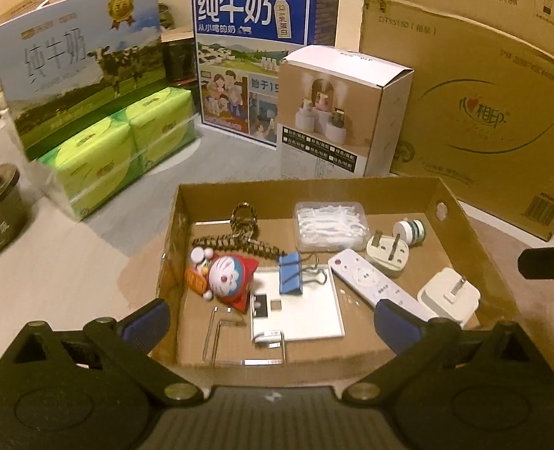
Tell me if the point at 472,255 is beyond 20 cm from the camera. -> Yep.
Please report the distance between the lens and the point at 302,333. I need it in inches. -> Approximately 11.3 in.
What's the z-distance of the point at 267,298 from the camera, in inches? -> Approximately 12.4 in.
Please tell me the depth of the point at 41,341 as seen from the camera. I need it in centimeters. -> Approximately 6.9 cm.
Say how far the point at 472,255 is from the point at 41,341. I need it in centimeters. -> Approximately 38.4 cm.
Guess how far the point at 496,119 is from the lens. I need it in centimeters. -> Approximately 33.5 cm.
